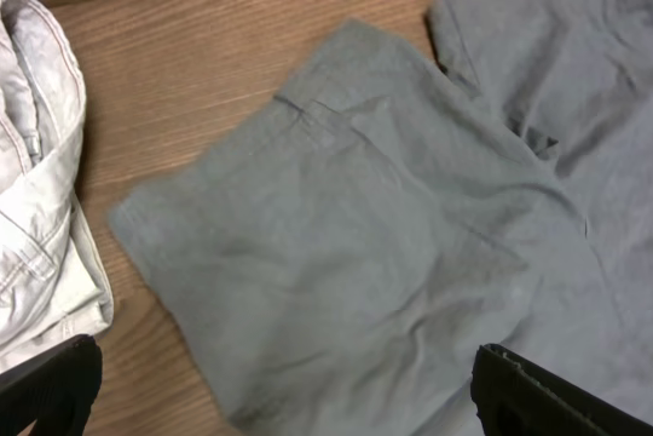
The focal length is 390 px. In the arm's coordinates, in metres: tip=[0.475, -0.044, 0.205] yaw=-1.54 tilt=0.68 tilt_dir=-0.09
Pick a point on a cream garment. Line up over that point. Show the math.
Cream garment: at (6, 288)
Where the gripper would land: (259, 322)
Gap right in the picture ≈ -0.146 m
Gap up in the picture ≈ 0.020 m
Picture right, in the arm's axes = (cos(yaw), sin(yaw)) = (cos(-1.54), sin(-1.54)) = (0.031, -1.000)
Picture up, in the arm's axes = (-sin(yaw), cos(yaw)) = (1.000, 0.031)
Move = gap right × picture right + gap up × picture up = -0.146 × (0.031, -1.000) + 0.020 × (1.000, 0.031) = (0.015, 0.147) m
New position = tip + move = (0.475, -0.044) + (0.015, 0.147) = (0.490, 0.103) m
Distance to move = √(0.015² + 0.147²) = 0.148 m
Lined up already (within 0.02 m)? 0.148 ≥ 0.02, so no
